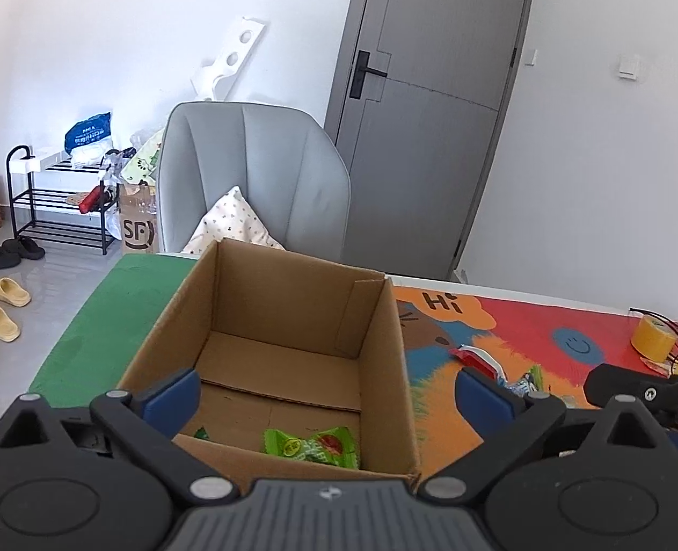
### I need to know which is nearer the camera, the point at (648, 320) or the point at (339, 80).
The point at (648, 320) is nearer the lens.

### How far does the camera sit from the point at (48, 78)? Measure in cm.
That's 145 cm.

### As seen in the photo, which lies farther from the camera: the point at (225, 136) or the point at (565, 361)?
The point at (225, 136).

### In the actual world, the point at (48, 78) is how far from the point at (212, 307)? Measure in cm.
Roughly 203 cm.

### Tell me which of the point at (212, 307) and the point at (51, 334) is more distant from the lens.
The point at (51, 334) is further.

